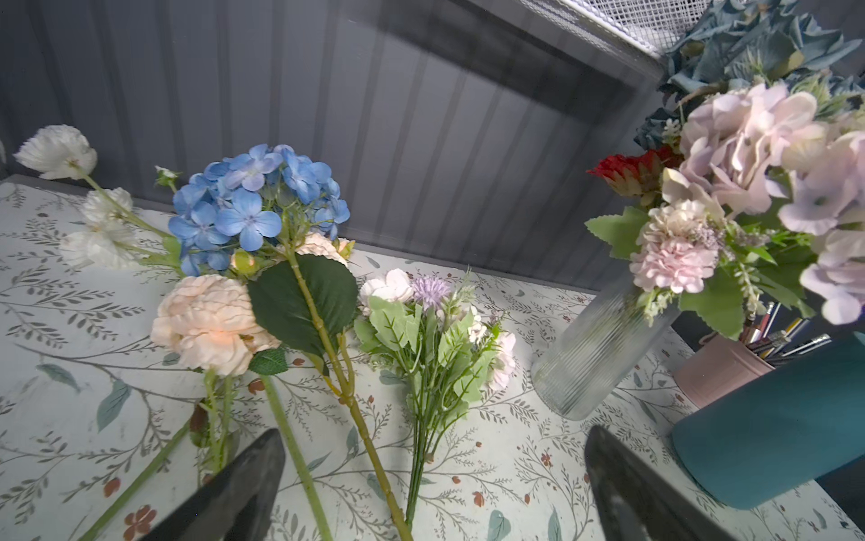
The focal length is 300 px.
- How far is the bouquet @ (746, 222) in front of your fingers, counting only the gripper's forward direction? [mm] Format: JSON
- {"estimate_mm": 107}
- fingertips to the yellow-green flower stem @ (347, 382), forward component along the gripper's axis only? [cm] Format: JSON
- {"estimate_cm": 13.7}
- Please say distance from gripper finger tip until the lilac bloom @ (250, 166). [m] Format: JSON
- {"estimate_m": 0.280}
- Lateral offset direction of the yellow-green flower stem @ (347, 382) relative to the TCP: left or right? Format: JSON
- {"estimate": "left"}
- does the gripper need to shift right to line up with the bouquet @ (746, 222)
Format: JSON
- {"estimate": true}
